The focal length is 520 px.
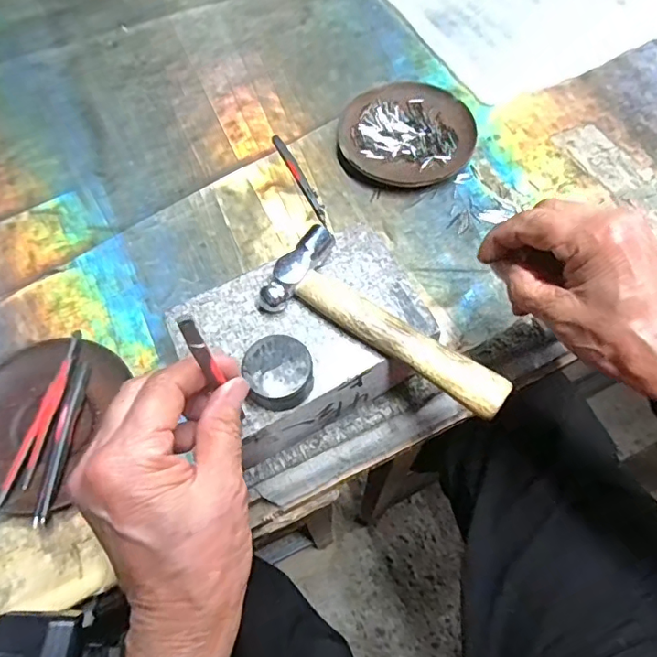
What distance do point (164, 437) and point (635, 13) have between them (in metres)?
0.609

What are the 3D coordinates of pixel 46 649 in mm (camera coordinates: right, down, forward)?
(-98, 111, 180)

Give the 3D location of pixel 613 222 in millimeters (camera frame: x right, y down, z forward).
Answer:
(131, -48, 238)

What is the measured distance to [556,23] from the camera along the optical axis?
0.520m

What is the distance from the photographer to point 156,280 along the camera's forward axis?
0.402 metres

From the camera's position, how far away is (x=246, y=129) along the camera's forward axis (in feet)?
1.529

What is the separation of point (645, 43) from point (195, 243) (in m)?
0.483

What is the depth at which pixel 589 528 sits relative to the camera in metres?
0.375

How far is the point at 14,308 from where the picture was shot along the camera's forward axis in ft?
1.306

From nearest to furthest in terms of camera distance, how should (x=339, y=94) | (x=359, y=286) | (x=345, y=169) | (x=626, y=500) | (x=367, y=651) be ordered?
(x=359, y=286) < (x=626, y=500) < (x=345, y=169) < (x=339, y=94) < (x=367, y=651)

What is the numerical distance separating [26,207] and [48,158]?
0.173ft

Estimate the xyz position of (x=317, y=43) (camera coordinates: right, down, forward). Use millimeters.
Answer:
(-11, -286, 523)

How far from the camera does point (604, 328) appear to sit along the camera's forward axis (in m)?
0.244

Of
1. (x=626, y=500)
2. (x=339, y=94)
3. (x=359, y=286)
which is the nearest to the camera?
(x=359, y=286)

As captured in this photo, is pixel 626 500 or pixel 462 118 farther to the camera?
pixel 462 118

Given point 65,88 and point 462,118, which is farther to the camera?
point 65,88

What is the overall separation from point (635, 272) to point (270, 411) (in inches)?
7.63

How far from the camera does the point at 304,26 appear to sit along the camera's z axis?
0.538 meters

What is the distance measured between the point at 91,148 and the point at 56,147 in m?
0.031

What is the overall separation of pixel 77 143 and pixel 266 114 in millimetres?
173

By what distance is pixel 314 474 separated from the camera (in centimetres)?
33.7

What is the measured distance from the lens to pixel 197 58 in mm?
515
